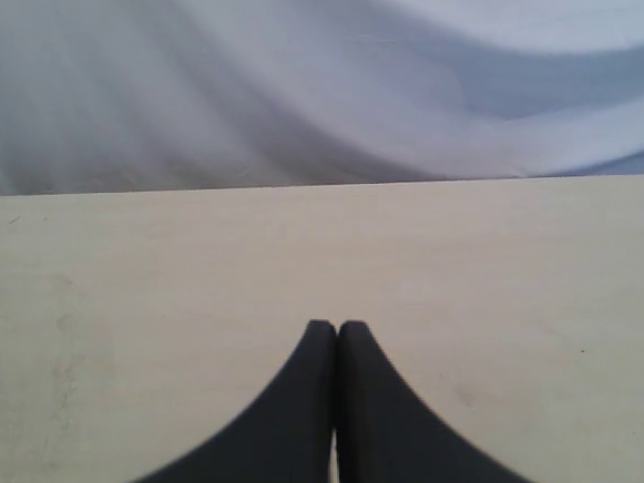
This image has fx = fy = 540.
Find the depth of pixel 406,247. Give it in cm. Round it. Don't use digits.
fifty-seven centimetres
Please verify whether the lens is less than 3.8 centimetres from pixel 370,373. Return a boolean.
false
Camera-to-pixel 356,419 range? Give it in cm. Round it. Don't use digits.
eight centimetres
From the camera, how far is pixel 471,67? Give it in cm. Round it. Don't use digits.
one hundred twelve centimetres
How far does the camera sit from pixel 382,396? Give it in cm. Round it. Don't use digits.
nine centimetres
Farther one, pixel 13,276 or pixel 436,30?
pixel 436,30
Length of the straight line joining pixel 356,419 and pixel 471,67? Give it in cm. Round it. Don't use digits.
one hundred fifteen centimetres
